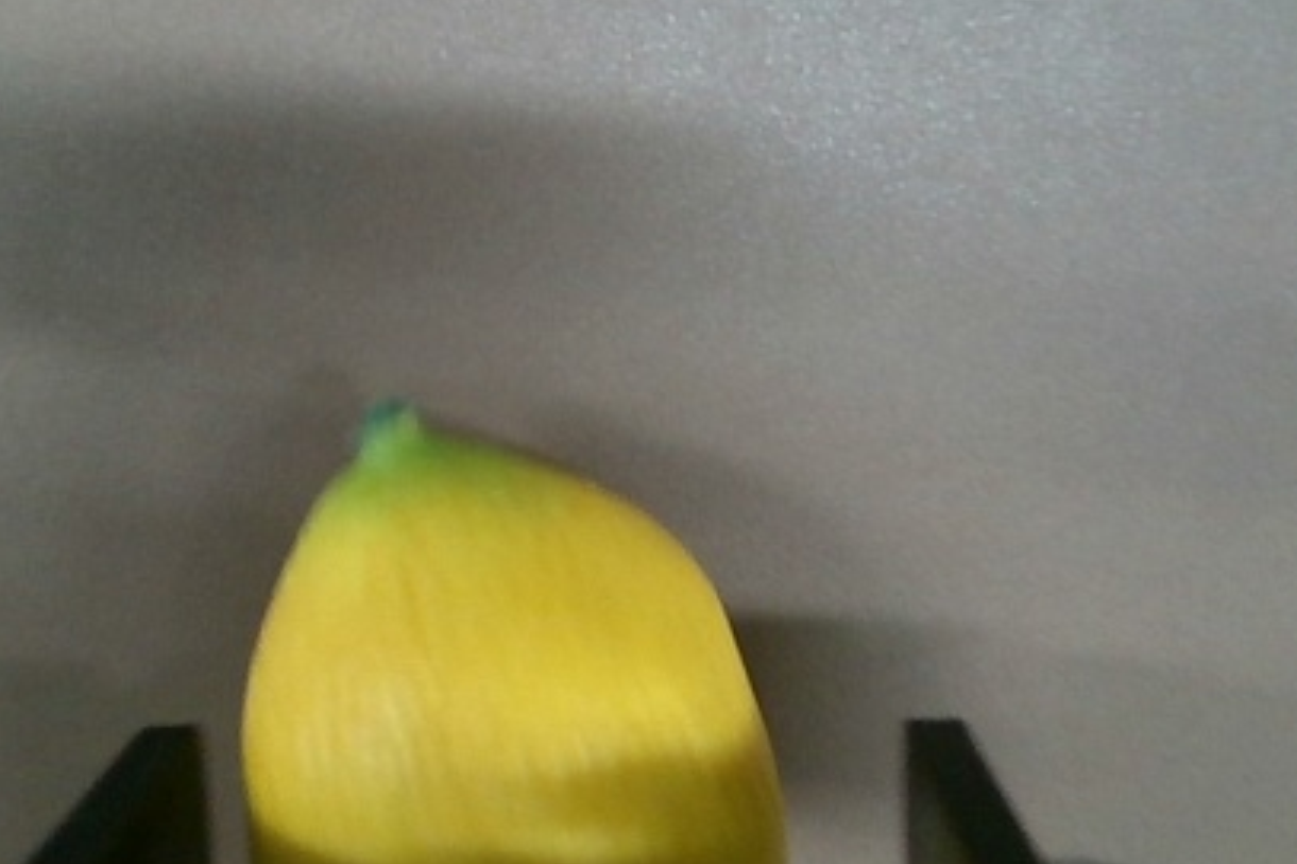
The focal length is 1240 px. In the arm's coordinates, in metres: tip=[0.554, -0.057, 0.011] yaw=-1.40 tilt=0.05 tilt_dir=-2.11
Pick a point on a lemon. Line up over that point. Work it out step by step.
Lemon: at (514, 769)
Spot straight below the gripper: (557, 744)
Offset right in the image ≈ -0.003 m
Offset up in the image ≈ 0.020 m (measured in the arm's xy plane; from this camera angle, the point appears below the landing spot)
Image right, in the arm's axes = (cos(yaw), sin(yaw)) = (cos(-1.40), sin(-1.40)) = (0.170, -0.985)
Image up, in the arm's axes = (-sin(yaw), cos(yaw)) = (0.985, 0.170)
Move = offset right * image right + offset up * image up = -0.003 * (0.170, -0.985) + 0.020 * (0.985, 0.170) = (0.019, 0.006) m
Target = tip + move = (0.554, -0.057) + (0.019, 0.006) = (0.573, -0.051) m
Distance to move = sqrt(0.019^2 + 0.006^2) = 0.01992 m
Lined up before the move (within 0.02 m)? 0.01992 < 0.02, so yes
